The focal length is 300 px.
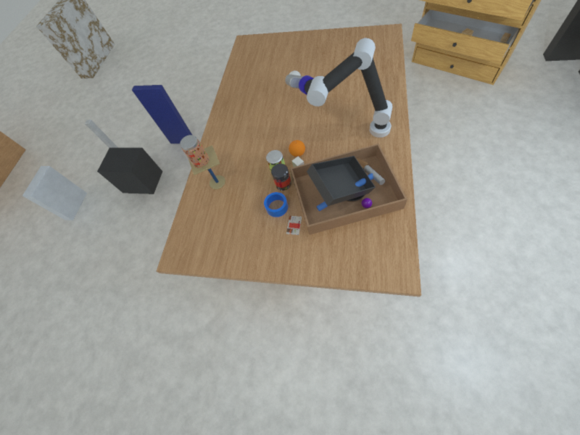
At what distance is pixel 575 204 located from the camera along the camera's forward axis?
181.6 cm

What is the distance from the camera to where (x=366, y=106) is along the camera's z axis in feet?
4.921

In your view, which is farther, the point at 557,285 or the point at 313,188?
the point at 557,285

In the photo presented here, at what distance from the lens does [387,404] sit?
1483 mm

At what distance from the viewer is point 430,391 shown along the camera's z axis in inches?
58.37

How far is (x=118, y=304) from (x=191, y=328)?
0.553m

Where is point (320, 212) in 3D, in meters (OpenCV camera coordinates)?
(0.128, -0.020, 1.252)

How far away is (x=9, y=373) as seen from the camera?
183.6 cm

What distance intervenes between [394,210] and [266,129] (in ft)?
2.518

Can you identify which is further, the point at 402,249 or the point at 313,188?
the point at 313,188

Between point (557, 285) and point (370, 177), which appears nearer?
point (370, 177)

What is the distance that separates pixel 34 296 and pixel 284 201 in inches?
80.16

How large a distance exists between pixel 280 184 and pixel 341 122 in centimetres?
48.0

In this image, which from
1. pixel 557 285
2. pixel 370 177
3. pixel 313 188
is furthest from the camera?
pixel 557 285

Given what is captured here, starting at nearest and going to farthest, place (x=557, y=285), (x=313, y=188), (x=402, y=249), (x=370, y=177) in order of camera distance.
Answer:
(x=402, y=249)
(x=370, y=177)
(x=313, y=188)
(x=557, y=285)

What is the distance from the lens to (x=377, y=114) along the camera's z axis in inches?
50.79

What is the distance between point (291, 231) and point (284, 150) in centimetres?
44.2

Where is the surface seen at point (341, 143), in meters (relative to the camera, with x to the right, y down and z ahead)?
(0.248, -0.352, 1.412)

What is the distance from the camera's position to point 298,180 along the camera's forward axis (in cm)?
134.5

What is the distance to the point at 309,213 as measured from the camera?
1.257 m

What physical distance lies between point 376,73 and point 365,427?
162.4 centimetres

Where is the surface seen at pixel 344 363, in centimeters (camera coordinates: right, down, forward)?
(29.6, 78.9, 159.5)

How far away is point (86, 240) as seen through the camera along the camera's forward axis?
7.294 feet
